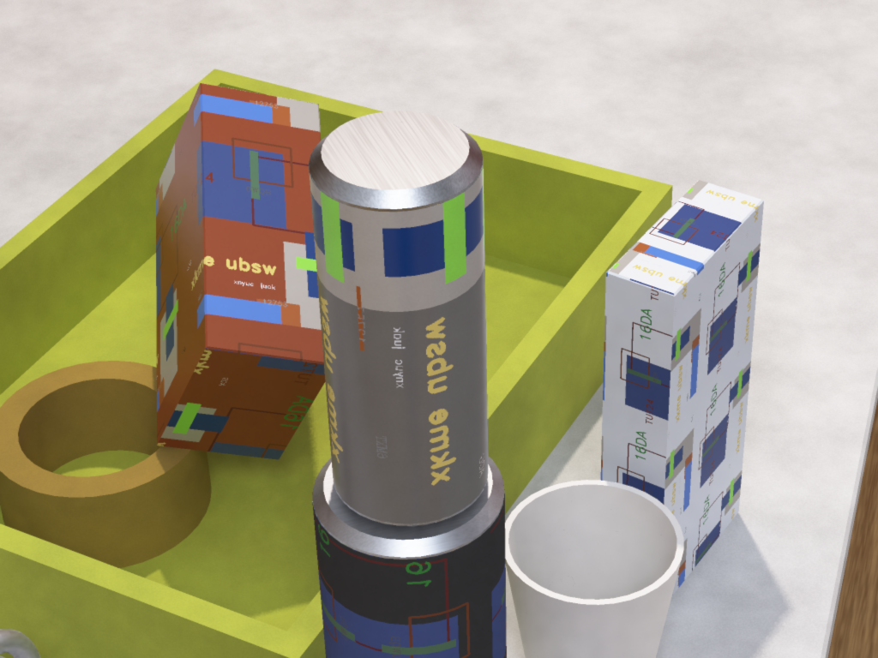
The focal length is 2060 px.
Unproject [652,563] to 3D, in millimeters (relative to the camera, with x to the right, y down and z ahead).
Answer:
(96, 105, 925)

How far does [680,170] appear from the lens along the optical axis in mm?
1283

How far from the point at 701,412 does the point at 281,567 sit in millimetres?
222

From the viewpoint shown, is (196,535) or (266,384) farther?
(196,535)

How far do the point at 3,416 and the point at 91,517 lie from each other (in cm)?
8.1

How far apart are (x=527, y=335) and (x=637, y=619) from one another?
19.6 centimetres

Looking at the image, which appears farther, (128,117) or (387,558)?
(128,117)

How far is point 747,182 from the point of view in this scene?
1.270 metres

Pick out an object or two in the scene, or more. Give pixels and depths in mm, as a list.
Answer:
- box [683,361]: 896 mm

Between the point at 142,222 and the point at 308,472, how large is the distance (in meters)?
0.222

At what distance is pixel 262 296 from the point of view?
3.137 feet

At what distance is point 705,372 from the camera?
923 mm

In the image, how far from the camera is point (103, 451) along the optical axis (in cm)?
107.7

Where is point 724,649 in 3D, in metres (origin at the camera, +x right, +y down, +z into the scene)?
(0.132, 0.149, 0.956)

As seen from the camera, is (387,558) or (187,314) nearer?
(387,558)

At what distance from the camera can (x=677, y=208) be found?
913 mm

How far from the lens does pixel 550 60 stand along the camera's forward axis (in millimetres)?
1397

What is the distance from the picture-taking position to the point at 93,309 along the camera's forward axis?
117.7 centimetres
